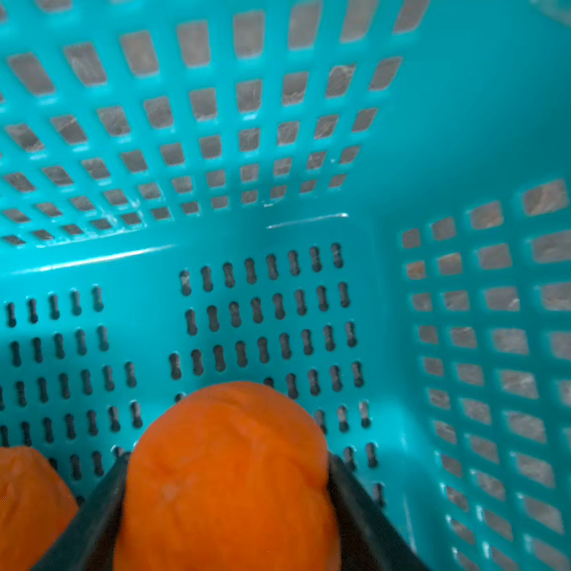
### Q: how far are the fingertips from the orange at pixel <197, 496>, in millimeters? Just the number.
30

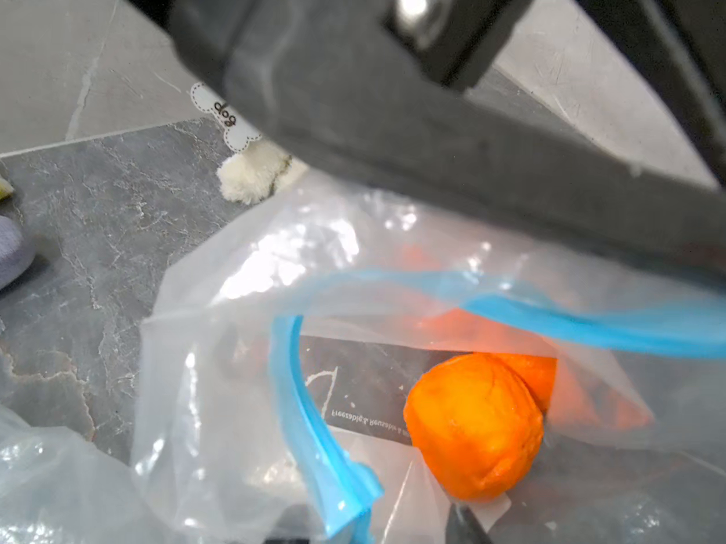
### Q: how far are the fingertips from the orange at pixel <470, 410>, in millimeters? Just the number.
90

